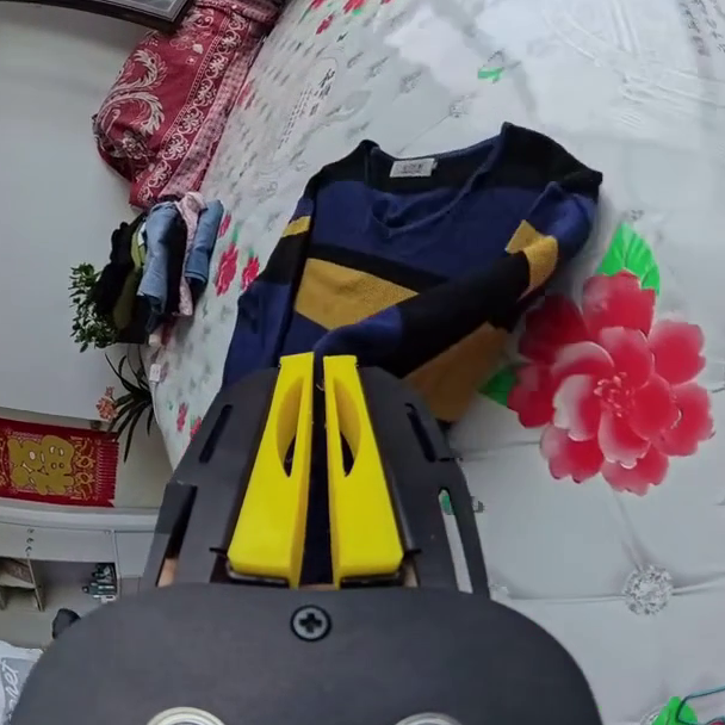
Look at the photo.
What depth does the camera see point 147,143 at? A rough figure will do.
1014 millimetres

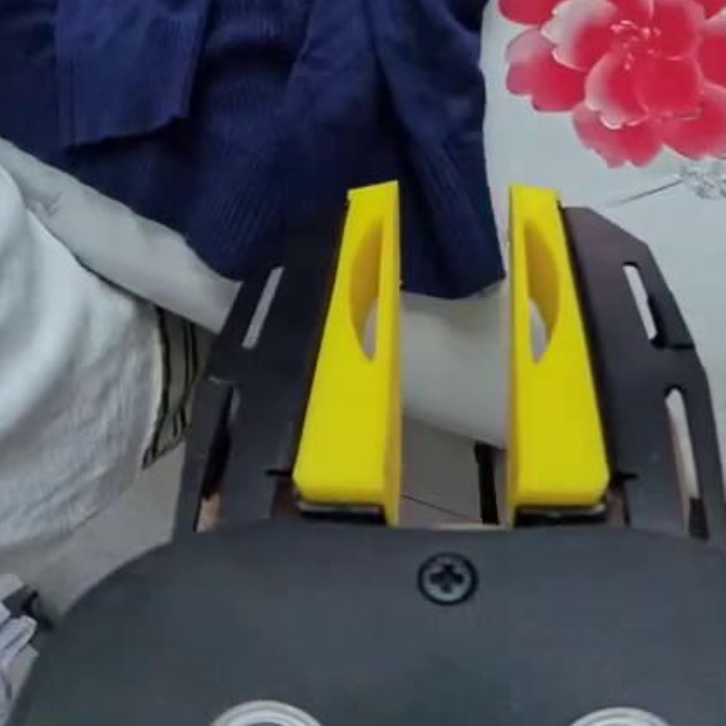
What depth does the camera see point 479,267 at? A rough figure will do.
178 millimetres

